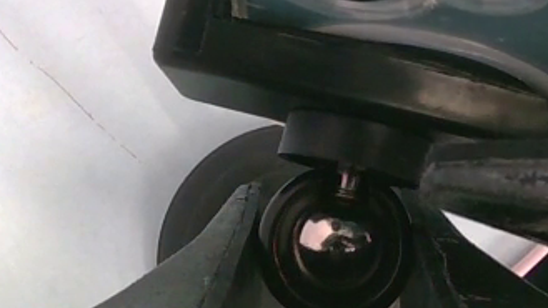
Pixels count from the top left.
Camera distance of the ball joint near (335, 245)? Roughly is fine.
4 inches

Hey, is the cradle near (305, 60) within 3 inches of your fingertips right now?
yes

